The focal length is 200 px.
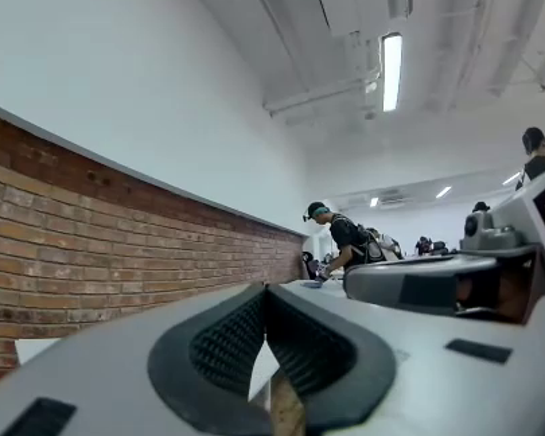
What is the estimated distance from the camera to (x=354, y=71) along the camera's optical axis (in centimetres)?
221.2

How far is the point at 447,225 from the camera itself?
407.9cm

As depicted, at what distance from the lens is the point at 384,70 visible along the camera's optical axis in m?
1.665

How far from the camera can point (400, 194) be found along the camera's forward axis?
411.7cm

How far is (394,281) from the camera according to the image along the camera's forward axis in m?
0.122

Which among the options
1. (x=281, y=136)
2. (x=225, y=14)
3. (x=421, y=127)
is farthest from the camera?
(x=421, y=127)

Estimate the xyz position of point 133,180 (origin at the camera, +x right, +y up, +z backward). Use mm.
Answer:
(-698, 168, -885)

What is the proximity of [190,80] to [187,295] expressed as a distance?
1.377 m

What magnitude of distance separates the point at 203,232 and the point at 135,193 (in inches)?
22.04

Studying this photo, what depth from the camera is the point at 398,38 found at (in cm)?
125.5

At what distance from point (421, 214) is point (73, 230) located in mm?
5736

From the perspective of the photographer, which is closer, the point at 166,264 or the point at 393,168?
the point at 166,264

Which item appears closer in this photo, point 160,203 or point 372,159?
point 160,203

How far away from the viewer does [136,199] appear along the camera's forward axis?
90.2cm

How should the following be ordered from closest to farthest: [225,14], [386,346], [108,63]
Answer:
[386,346], [108,63], [225,14]

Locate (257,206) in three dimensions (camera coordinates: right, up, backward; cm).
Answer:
(-13.4, 10.2, -183.9)

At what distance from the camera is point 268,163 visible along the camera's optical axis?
2.161m

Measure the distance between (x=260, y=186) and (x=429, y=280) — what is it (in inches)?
73.08

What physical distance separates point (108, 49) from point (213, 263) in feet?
4.634

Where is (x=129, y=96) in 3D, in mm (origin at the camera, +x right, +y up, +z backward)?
(-659, 542, -702)

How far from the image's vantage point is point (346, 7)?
1005mm

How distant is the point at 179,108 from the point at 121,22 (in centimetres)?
57.6

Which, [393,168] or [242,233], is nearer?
[242,233]
